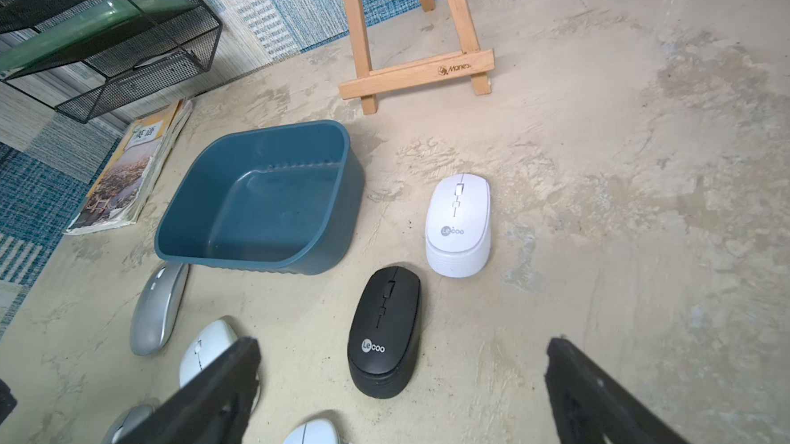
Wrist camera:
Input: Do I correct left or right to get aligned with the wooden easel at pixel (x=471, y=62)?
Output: right
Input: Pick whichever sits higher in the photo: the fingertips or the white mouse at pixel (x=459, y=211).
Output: the white mouse at pixel (x=459, y=211)
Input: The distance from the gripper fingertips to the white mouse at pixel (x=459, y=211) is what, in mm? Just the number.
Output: 197
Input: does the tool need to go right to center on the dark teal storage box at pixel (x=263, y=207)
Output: no
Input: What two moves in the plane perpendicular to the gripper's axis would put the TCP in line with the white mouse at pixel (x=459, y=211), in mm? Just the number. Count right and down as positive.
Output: (51, 57)
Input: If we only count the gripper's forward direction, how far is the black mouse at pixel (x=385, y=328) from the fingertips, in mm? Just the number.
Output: 112
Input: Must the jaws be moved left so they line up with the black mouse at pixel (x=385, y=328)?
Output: yes
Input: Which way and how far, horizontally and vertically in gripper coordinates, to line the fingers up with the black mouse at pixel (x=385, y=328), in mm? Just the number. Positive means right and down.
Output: (-16, 122)
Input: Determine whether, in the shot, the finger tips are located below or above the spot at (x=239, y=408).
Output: above
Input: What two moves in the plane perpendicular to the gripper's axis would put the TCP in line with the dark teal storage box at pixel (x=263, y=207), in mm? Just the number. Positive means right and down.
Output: (-193, 118)
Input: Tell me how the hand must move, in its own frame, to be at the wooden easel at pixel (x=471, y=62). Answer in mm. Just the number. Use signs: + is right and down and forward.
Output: (73, -55, 292)
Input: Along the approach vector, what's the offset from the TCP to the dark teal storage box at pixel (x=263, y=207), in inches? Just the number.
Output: 11.5
